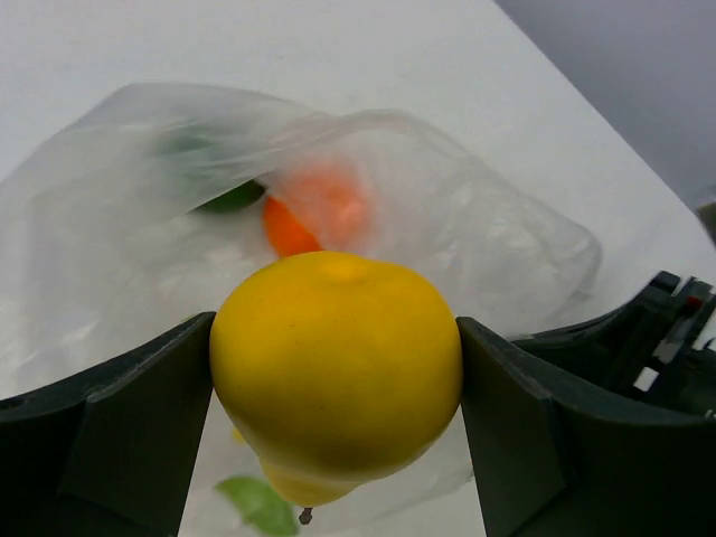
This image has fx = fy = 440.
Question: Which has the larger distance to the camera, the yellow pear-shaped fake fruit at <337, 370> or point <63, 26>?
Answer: point <63, 26>

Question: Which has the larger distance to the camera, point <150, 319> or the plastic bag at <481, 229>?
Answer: plastic bag at <481, 229>

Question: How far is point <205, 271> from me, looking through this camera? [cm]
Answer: 33.0

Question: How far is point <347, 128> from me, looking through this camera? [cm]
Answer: 39.4

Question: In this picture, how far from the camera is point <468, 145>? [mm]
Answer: 428

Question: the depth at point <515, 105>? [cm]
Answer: 46.0

